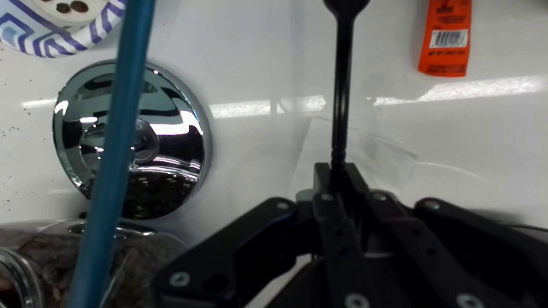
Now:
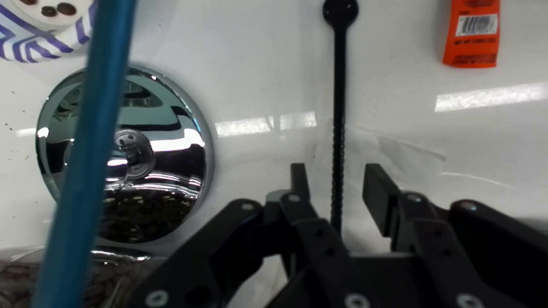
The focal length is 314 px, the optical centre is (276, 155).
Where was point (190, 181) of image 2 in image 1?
[190, 164]
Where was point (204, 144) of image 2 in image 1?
[202, 133]
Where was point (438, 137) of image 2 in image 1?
[411, 136]
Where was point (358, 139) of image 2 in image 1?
hidden
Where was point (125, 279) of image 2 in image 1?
[133, 251]
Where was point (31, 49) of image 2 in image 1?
[49, 46]
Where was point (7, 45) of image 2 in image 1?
[28, 41]
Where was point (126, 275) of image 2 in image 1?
[134, 247]
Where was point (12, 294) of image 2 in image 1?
[40, 259]
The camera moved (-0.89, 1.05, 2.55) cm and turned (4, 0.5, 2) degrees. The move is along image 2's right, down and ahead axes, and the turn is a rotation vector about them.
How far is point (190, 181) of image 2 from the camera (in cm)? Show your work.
Same point in image 1: (190, 164)
Lens distortion: small
Without the rotation = (190, 164) rotated by (-4, -0.5, -2) degrees = (187, 189)
Parallax in y = 189 - 181 = 8 px, too small to triangulate
Depth ~ 22.0 cm
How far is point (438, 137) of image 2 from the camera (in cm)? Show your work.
Same point in image 1: (411, 136)
Lens distortion: small
Without the rotation = (411, 136) rotated by (-4, -0.5, -2) degrees = (407, 153)
Parallax in x = 407 - 438 = -31 px
Pixels from centre = 407 - 276 = 131 px
Depth = (focal length * move right - pixels from centre * move ahead) / parallax = (314 * (-0.89) - 131 * 2.55) / (-31) = (-279.46 - 334.05) / (-31) = -613.51 / (-31) = 19.8 cm
